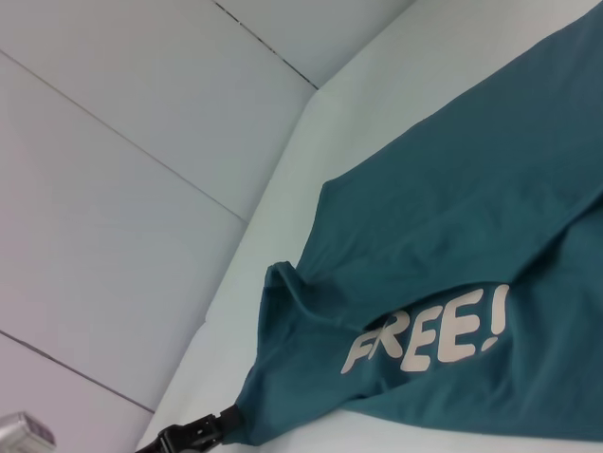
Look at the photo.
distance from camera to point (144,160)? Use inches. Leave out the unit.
40.1
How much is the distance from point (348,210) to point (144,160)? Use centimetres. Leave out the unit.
45.9
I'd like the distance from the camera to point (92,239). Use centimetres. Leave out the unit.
93.1
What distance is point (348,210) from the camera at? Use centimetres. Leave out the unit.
71.8
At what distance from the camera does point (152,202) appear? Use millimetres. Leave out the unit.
1003
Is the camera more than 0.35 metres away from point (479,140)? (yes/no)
yes
